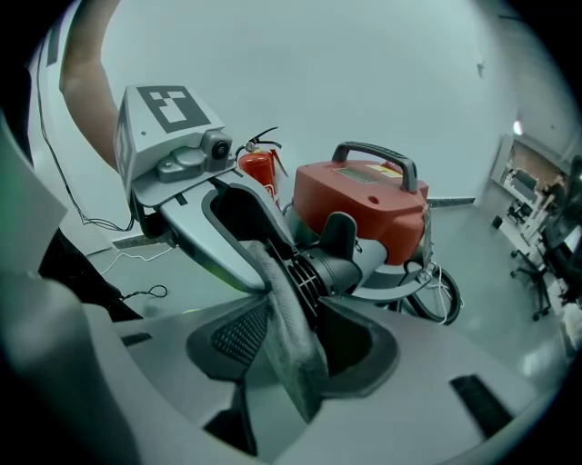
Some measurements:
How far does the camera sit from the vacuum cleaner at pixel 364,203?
5 in
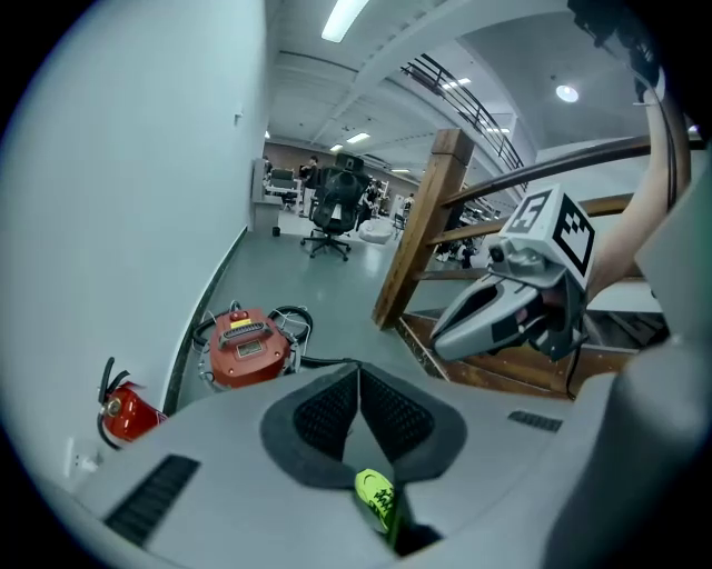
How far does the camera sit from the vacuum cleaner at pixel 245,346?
15 in
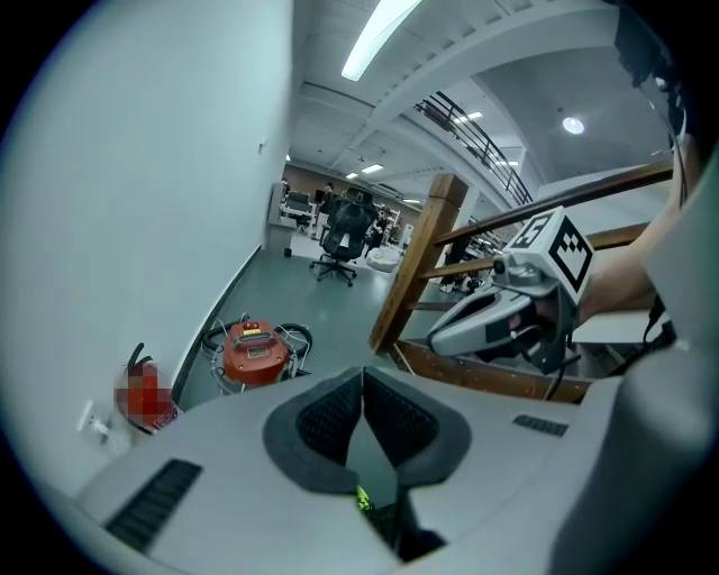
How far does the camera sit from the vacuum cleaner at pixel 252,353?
18 in
